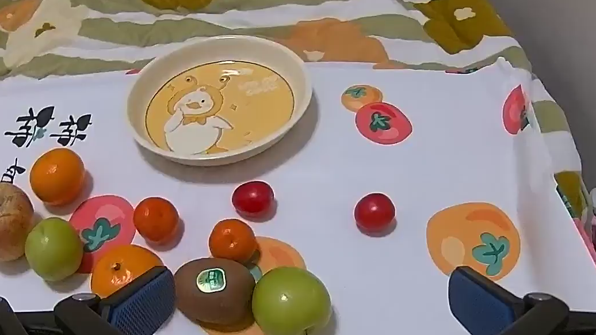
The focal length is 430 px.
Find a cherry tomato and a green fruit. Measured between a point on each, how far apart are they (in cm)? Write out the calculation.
Cherry tomato: at (374, 213), depth ≈ 34.7 cm
Green fruit: at (290, 304), depth ≈ 27.3 cm
Gap in the image plane ≈ 8.4 cm
Depth gap = 34.7 - 27.3 = 7.4 cm
Total distance = √(gap in the image plane² + depth gap²) = √(8.4² + 7.4²) = 11.2 cm
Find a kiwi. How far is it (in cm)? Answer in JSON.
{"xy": [214, 291], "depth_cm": 28.5}
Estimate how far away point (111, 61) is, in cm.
84.4
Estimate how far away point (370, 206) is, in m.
0.349
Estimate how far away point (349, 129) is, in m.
0.438
